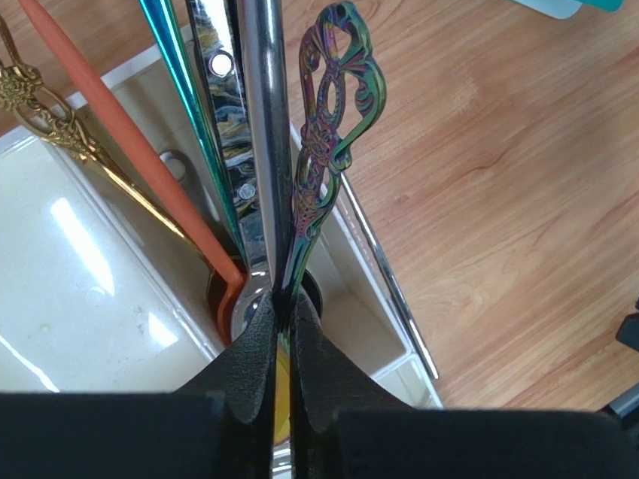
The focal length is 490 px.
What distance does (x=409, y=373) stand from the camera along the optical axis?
0.24 m

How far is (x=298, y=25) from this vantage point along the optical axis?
23.7cm

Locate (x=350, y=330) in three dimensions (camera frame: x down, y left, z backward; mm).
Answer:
(48, -16, -258)

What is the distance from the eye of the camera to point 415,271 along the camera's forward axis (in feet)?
1.01

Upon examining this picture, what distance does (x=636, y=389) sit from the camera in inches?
16.43

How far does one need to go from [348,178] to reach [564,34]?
149 millimetres

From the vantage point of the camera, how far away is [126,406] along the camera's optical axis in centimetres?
3.2

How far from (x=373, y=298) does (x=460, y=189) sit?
4.28 inches

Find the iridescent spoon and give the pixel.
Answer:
(330, 103)

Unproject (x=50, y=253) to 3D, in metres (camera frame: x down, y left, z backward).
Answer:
(0.007, 0.132, -0.229)

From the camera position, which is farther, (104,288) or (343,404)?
(104,288)

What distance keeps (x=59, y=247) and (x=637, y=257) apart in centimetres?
38.1

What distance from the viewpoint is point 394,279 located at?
301mm

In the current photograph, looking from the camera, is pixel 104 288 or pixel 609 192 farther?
pixel 609 192

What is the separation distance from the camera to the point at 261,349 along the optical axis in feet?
0.32

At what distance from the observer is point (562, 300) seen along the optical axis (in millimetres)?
356

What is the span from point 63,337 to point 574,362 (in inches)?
14.05

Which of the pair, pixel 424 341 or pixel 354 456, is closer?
pixel 354 456
